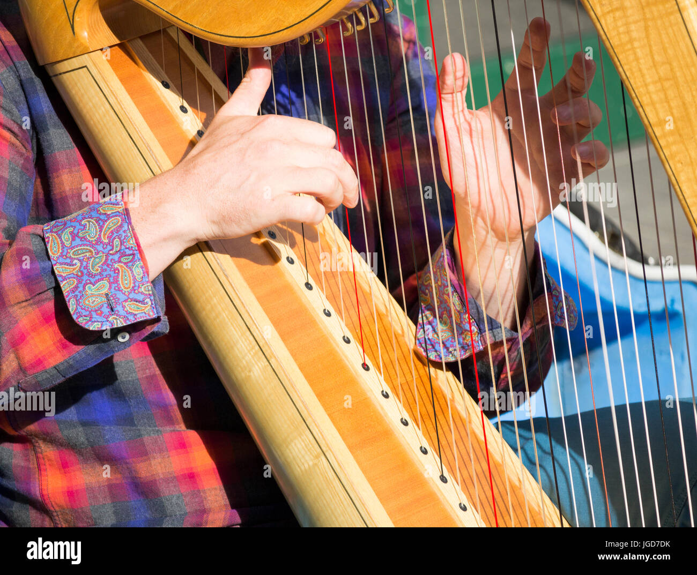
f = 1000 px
Ranking the spot at (44, 321) and the rolled-up sleeve at (481, 331) by depth, the farther comes out as the rolled-up sleeve at (481, 331).
The Euclidean distance from the rolled-up sleeve at (481, 331) to the spot at (156, 222) measures 27 centimetres.
The camera's distance to the spot at (173, 146) comes out to 76 centimetres.
